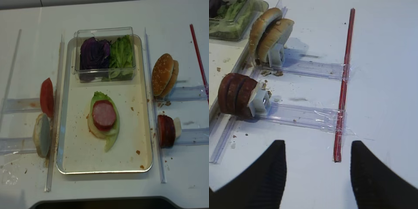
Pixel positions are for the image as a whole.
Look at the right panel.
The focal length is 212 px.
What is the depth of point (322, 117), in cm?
34.3
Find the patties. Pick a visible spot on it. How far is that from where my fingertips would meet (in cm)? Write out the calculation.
Where the fingertips would meet: at (318, 141), depth ≈ 12.2 cm
Patties: at (236, 95), depth ≈ 29.3 cm
Forward = object depth − fingertip depth = 29.3 − 12.2 = 17.1 cm
Right of the fingertips ≈ -11.2 cm
Down from the fingertips ≈ -2.9 cm
Distance = √(forward² + right² + down²) = √(17.1² + (-11.2)² + (-2.9)²) = 20.6 cm
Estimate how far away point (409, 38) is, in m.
0.47
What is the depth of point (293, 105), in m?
0.36
